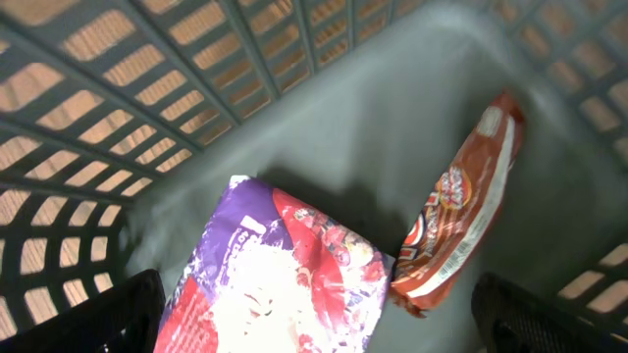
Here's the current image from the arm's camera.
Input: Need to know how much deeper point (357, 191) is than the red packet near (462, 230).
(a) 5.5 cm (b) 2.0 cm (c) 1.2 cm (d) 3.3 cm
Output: d
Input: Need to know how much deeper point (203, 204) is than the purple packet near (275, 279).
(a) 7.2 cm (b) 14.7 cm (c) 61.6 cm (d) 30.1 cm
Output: a
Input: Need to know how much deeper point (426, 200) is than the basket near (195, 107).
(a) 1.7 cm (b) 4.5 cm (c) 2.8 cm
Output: b
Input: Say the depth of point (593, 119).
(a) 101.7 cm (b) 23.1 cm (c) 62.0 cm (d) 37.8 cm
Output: b
